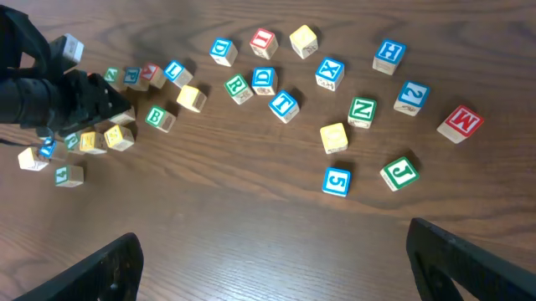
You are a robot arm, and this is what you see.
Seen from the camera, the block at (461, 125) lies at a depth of 318 mm.
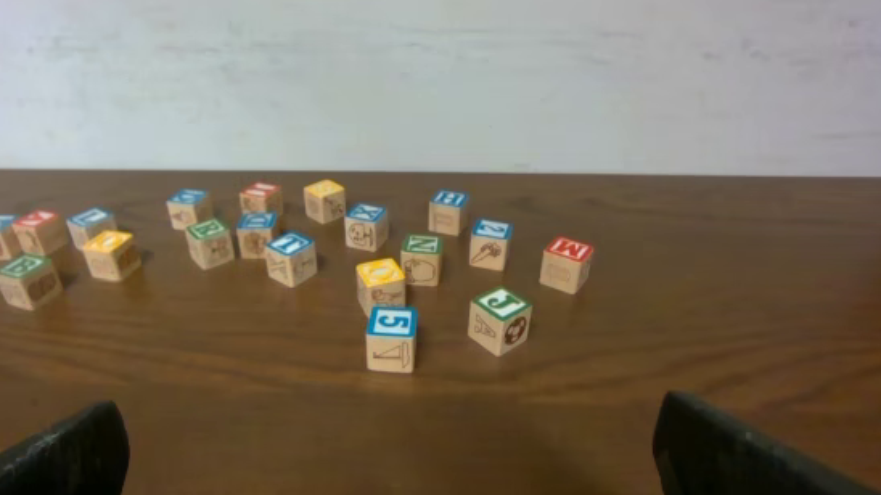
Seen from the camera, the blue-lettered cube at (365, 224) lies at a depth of 454 mm.
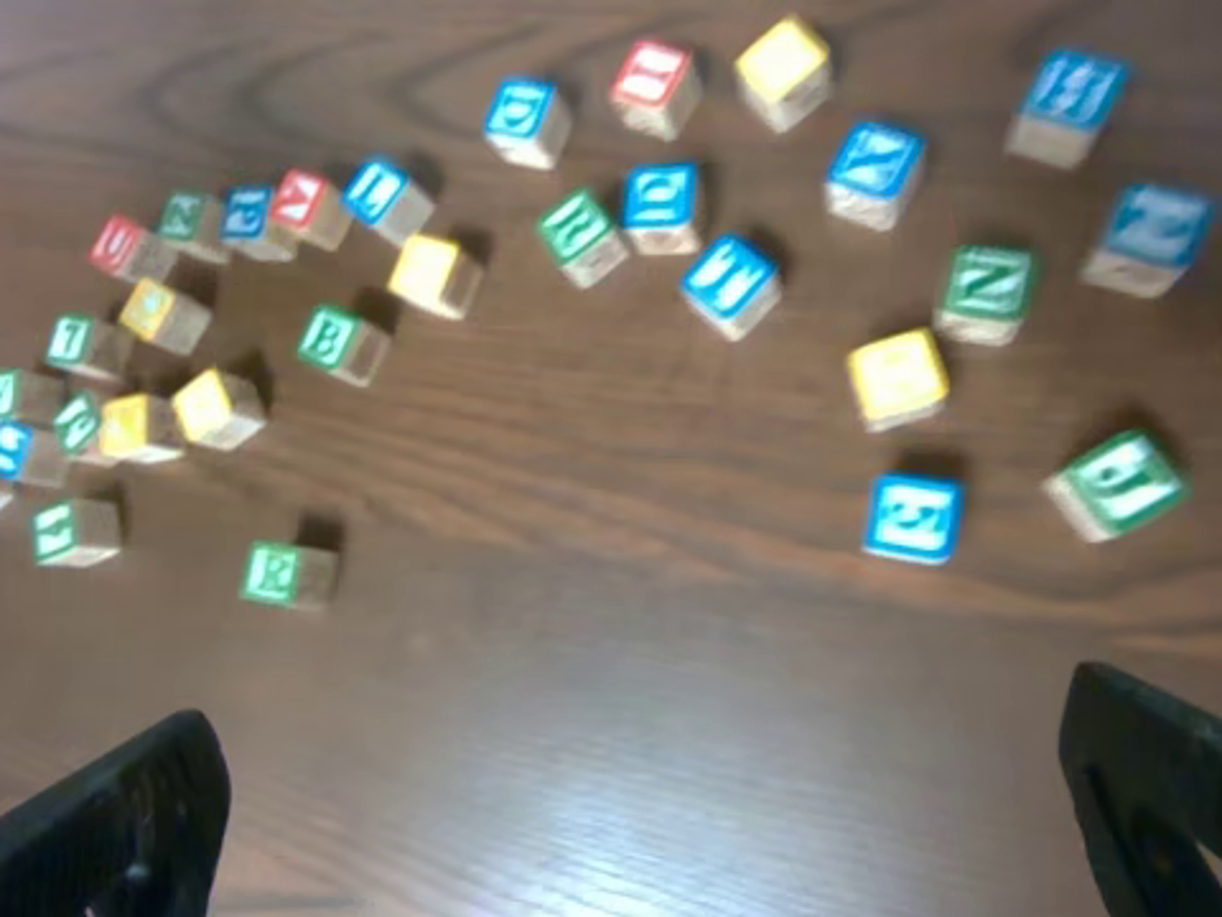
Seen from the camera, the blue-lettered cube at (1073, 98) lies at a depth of 335 mm.
